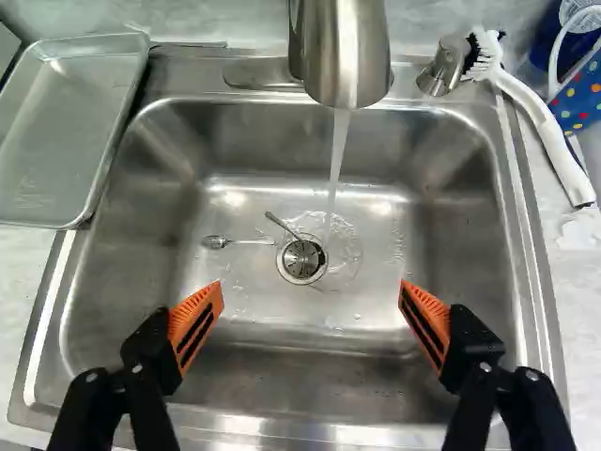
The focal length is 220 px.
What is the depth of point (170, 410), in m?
0.237
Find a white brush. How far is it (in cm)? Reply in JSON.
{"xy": [520, 94], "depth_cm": 30.6}
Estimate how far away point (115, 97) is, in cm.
33.4
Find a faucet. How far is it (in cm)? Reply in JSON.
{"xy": [339, 47], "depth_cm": 11.4}
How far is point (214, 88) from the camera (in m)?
0.344
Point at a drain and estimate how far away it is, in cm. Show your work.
Location: (301, 262)
Edges: (281, 275), (322, 247)
Apparent size = sqrt((322 - 281)**2 + (275 - 247)**2) = 50 px
Actual size ~ 10.8 cm
Depth = focal length * actual size / apparent size = 220 * 10.8 / 50 = 47.5 cm
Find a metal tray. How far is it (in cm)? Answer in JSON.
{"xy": [68, 93], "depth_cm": 34.3}
